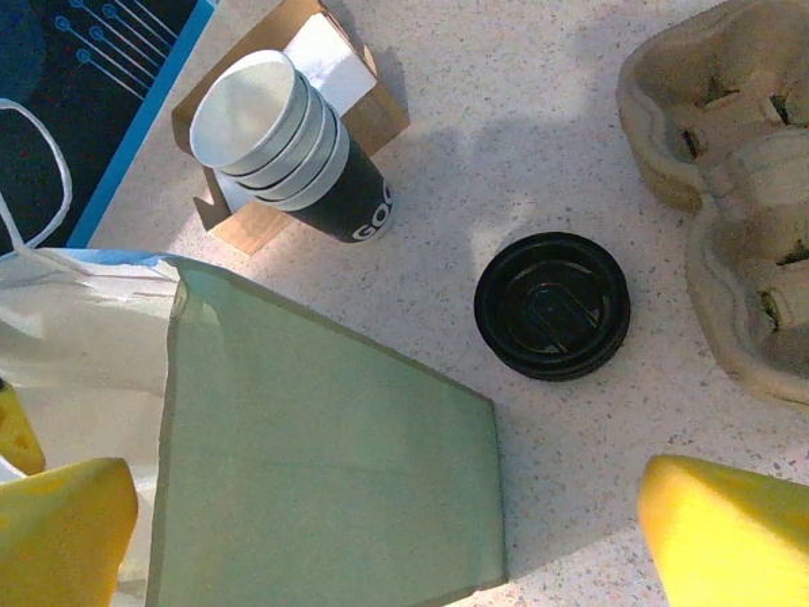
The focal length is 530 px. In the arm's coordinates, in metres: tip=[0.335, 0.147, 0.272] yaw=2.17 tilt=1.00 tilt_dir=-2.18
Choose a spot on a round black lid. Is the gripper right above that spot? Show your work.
Round black lid: at (552, 296)
Going straight down, the gripper lands at: (607, 521)
Error right in the picture ≈ -0.007 m
Error up in the picture ≈ 0.130 m
Picture right, in the arm's axes = (cos(yaw), sin(yaw)) = (cos(2.17), sin(2.17)) = (-0.564, 0.826)
Picture up, in the arm's axes = (-sin(yaw), cos(yaw)) = (-0.826, -0.564)
Move = error right × picture right + error up × picture up = -0.007 × (-0.564, 0.826) + 0.130 × (-0.826, -0.564) = (-0.103, -0.079) m
Goal = tip + move = (0.335, 0.147) + (-0.103, -0.079) = (0.232, 0.068) m
Distance to move = √((-0.103)² + (-0.079)²) = 0.130 m
Lined up (within 0.02 m)? 0.130 ≥ 0.02, so no
